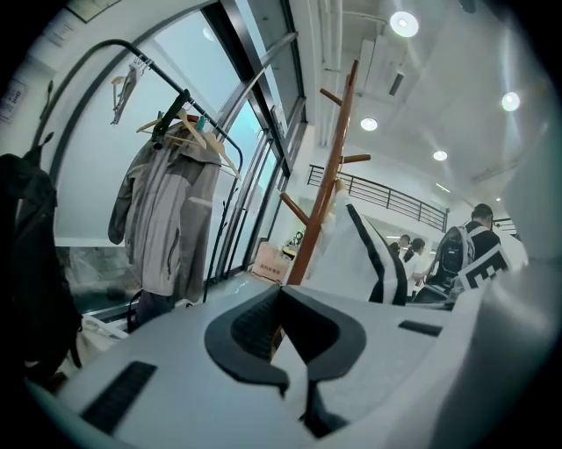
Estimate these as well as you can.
Of the spot at (267, 249) and the pole at pixel (338, 148), the camera is farther from the spot at (267, 249).
Along the camera's viewing axis, the spot at (363, 184) is 4.2 meters out.
Seen from the camera, the spot at (270, 178) lies at a depth of 2.5 meters.
The spot at (377, 216) lies at a distance from the spot at (270, 178) of about 3.9 meters.
The distance from the camera to the spot at (170, 246) is 0.5 meters.
The spot at (377, 216) has a depth from the camera of 4.0 meters.
The actual distance between the spot at (170, 246) and the pole at pixel (338, 148) is close to 0.7 meters.
Between the spot at (222, 121) and the spot at (202, 145), the one more in the foreground is the spot at (202, 145).
